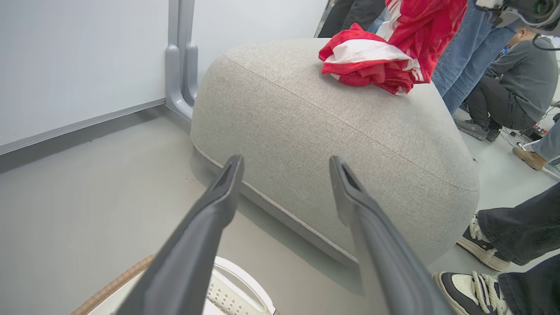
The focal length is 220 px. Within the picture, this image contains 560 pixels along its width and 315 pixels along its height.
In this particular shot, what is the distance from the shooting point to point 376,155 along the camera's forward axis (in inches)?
12.65

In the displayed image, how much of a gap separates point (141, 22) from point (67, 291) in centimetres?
53.8

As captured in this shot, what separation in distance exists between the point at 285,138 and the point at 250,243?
269mm

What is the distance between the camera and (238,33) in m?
0.76

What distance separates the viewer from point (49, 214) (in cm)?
37.7

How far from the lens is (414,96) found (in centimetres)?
45.7

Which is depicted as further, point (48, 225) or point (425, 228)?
point (48, 225)

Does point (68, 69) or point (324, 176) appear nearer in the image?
point (324, 176)

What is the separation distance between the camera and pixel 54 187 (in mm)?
415

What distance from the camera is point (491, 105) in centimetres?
171.8

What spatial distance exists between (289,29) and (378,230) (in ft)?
3.80

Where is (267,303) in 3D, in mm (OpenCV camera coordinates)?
(-17, 191, 260)

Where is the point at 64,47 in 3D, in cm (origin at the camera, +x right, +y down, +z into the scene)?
(-40.4, -19.1, 37.5)

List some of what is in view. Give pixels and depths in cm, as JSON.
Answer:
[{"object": "red-and-white garment", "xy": [372, 57], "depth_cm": 33.2}]

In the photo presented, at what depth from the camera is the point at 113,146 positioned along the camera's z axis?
0.54m

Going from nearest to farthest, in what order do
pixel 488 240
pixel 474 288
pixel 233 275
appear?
1. pixel 233 275
2. pixel 474 288
3. pixel 488 240

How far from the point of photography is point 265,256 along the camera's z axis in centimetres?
46.5

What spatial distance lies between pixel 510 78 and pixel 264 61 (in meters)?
2.27
